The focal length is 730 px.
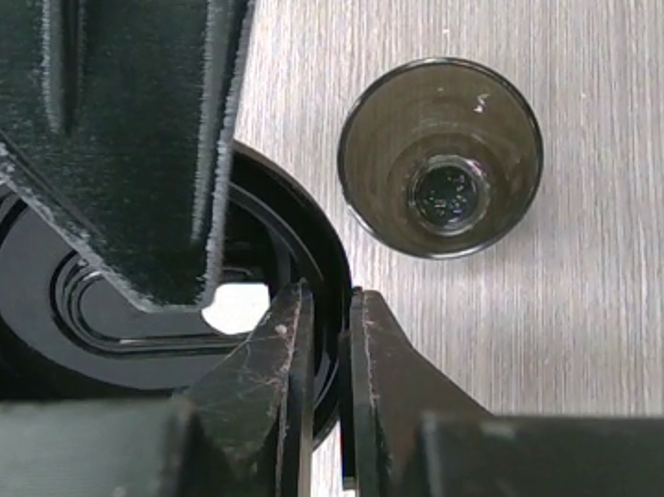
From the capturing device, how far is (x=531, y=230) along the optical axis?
0.39m

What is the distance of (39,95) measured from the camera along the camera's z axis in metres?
0.10

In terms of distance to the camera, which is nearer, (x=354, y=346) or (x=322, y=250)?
(x=354, y=346)

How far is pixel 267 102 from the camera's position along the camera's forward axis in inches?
16.82

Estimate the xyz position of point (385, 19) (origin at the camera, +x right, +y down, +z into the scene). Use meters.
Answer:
(0.031, -0.134, 0.419)

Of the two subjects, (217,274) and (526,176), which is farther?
(526,176)

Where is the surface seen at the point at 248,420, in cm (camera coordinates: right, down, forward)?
(-0.9, 1.9, 8.0)

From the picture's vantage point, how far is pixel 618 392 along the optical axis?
374 mm

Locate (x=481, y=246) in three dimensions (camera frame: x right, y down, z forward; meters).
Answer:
(0.063, -0.001, 0.302)

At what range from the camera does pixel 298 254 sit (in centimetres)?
13.5

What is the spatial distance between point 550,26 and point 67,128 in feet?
1.17

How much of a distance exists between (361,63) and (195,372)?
29.9cm

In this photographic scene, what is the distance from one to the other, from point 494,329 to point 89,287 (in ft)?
0.92

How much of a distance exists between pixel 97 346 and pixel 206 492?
116 mm

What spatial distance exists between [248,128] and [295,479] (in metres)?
0.35

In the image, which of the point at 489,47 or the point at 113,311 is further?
the point at 489,47

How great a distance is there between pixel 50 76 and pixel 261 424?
0.05 m

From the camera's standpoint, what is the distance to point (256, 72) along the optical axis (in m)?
0.43

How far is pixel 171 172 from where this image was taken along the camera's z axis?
105 mm

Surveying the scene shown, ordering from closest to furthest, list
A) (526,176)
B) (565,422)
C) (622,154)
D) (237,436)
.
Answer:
(565,422) → (237,436) → (526,176) → (622,154)

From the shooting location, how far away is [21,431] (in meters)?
0.04

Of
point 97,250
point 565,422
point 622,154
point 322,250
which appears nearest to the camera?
point 565,422

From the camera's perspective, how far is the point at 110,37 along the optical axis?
0.309ft
